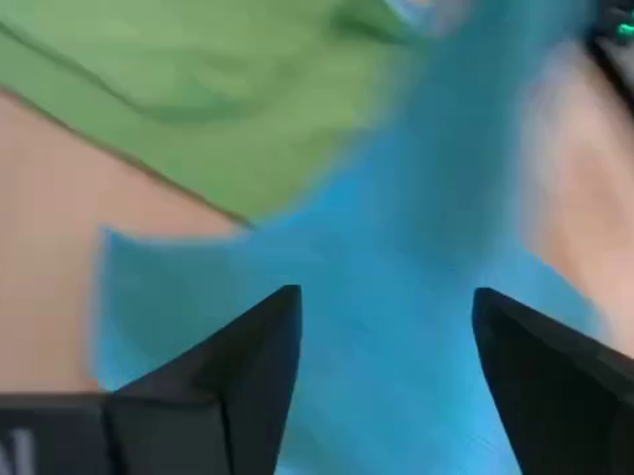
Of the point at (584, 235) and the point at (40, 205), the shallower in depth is the point at (40, 205).
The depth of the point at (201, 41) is 12.4 in.
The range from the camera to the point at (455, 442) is 8.4 in.
